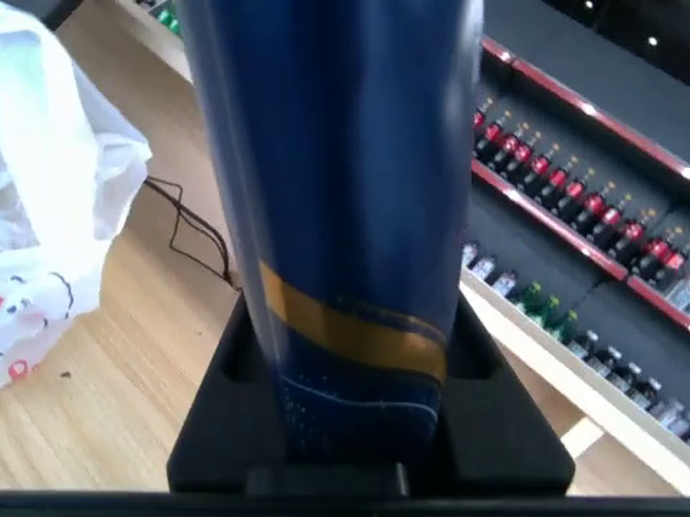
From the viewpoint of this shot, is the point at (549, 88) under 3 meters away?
yes
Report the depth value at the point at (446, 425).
0.07 meters
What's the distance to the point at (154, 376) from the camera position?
0.33 meters
